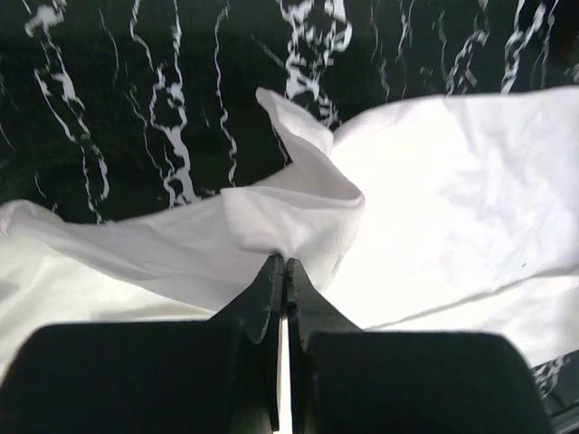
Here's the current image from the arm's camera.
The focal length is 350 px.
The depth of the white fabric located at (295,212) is 16cm.
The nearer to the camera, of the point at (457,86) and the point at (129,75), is the point at (129,75).
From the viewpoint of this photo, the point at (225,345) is 4cm away.
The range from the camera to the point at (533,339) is 44cm.
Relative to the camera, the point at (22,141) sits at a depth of 21cm.
